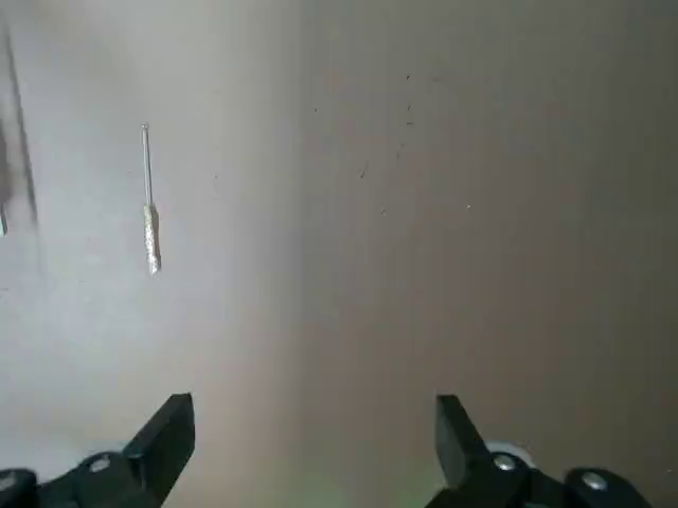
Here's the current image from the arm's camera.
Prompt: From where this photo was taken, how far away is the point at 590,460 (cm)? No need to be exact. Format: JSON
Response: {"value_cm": 62}

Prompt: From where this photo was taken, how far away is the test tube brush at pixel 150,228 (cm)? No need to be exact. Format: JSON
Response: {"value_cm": 55}

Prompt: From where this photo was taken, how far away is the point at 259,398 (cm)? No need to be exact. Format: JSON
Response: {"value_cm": 61}

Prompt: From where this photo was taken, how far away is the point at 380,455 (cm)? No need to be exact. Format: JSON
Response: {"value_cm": 62}

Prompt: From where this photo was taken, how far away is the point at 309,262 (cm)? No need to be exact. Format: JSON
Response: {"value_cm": 56}

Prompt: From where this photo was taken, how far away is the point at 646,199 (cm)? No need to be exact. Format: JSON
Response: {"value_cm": 54}

